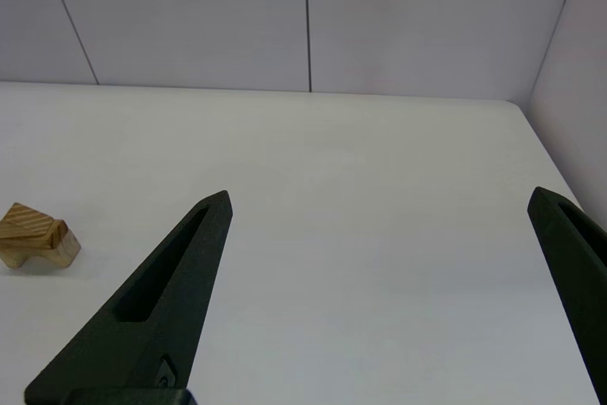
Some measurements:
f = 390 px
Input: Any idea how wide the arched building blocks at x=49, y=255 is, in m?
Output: 0.07 meters
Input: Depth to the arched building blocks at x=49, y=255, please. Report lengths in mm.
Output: 373 millimeters
